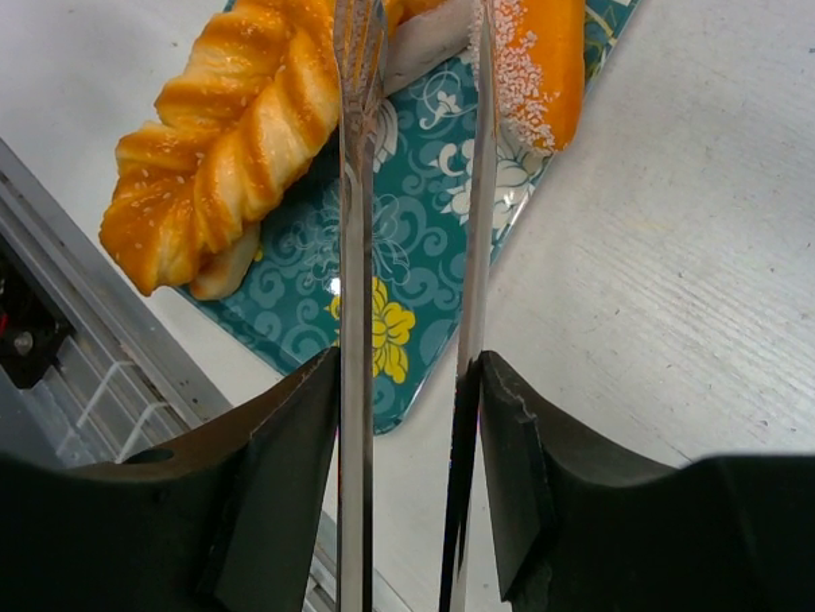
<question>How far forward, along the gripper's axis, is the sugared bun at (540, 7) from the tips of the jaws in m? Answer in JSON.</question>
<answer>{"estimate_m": 0.160}</answer>
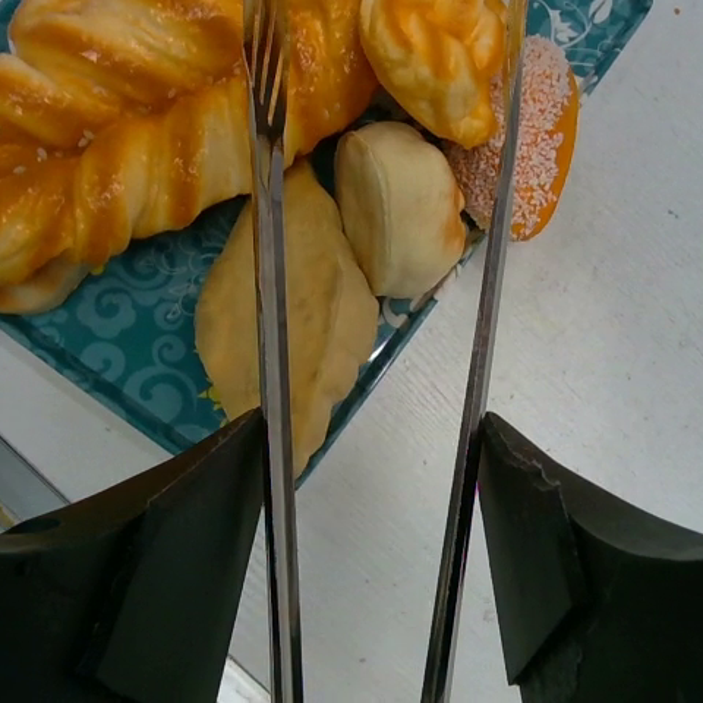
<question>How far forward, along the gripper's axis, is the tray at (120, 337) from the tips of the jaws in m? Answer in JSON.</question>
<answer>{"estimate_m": 0.107}</answer>
